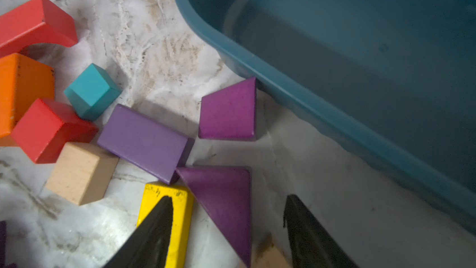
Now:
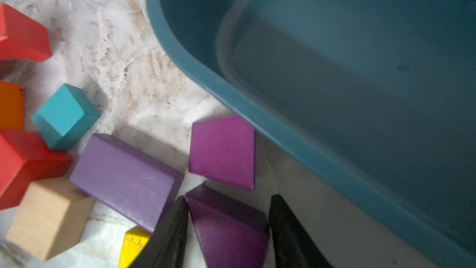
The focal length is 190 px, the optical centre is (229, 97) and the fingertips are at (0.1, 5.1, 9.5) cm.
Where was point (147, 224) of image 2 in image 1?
[163, 176]
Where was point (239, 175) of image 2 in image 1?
[241, 127]
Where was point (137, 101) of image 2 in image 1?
[153, 80]
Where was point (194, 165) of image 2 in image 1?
[203, 129]
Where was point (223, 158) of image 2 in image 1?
[228, 117]
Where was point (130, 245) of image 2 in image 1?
[150, 192]
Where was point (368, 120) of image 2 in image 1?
[352, 91]
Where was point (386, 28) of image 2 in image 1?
[370, 16]
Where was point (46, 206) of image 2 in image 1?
[79, 161]
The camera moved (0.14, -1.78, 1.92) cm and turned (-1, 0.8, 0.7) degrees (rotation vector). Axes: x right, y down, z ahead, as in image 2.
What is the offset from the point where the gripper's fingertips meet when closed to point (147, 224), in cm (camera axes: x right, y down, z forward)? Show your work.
Match in image 1: (163, 176)
Lens distortion: small
Without the rotation = (163, 176) rotated by (1, -0.8, -0.7) degrees = (161, 173)
Shift in y = 173 - 224 = -51 px
Pixels from centre = 173 - 97 = 76 px
Depth = (focal length * move down - pixels from centre * move ahead) / shift = (190 * (-1.78) - 76 * 1.92) / (-51) = (-338.2 - 145.92) / (-51) = -484.12 / (-51) = 9.5 cm
Right of the camera ≈ -4.1 cm
Down from the camera ≈ 5.9 cm
From the fingertips = (right, down, depth) - fingertips = (-4.1, 5.9, 9.5) - (0.1, 5.1, 9.5) = (-4.2, 0.8, 0.0) cm
Between the fingers? maybe
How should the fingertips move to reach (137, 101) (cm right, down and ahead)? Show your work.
Match in image 1: (153, 80)
Lens distortion: small
Without the rotation = (153, 80) rotated by (1, -0.8, -0.7) degrees = (150, 77)
Shift in y = 77 - 101 = -24 px
Pixels from centre = 77 - 97 = -20 px
Depth = (focal length * move down - pixels from centre * move ahead) / shift = (190 * (-1.78) - (-20) * 1.92) / (-24) = (-338.2 - (-38.4)) / (-24) = -299.8 / (-24) = 12.5 cm
Right of the camera = (x - centre x) * depth / focal length = (137 - 229) * 12.5 / 190 = -6.1 cm
Down from the camera = (y - centre y) * depth / focal length = (101 - 97) * 12.5 / 190 = 0.3 cm
From the fingertips = (right, down, depth) - fingertips = (-6.1, 0.3, 12.5) - (0.1, 5.1, 9.5) = (-6.2, -4.8, 3.0) cm
Between the fingers? no
